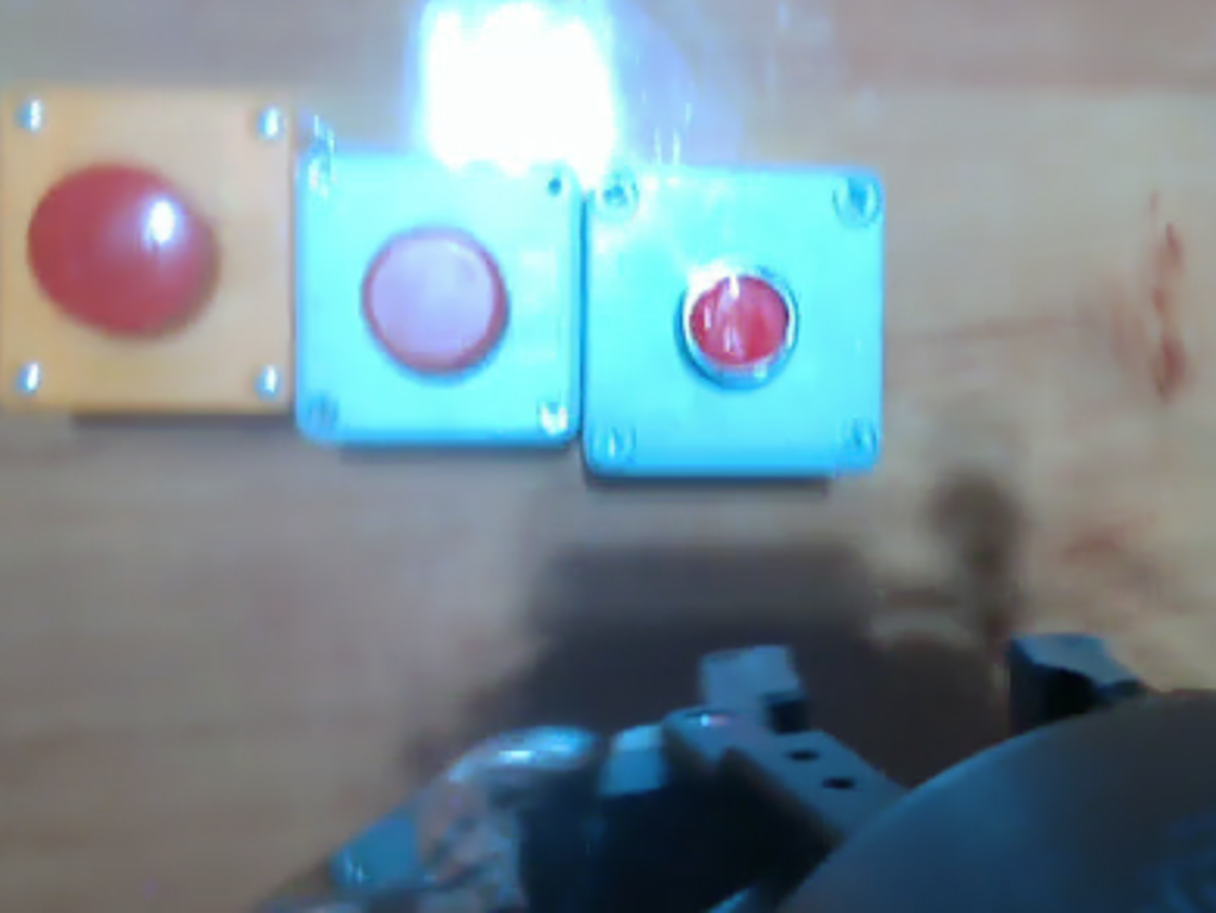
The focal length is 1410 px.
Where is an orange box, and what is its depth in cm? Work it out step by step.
Pixel: (210, 138)
Opposite edges: (144, 413), (149, 92)
Size in the image = √((149 − 144)² + (413 − 92)²) = 321 px
Actual size ≈ 8.1 cm
Depth = focal length × actual size ÷ size in the image = 1410 × 8.1 ÷ 321 = 35.6 cm
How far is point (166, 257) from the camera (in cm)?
33.7
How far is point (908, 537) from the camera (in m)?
0.437
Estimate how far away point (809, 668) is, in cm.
43.6
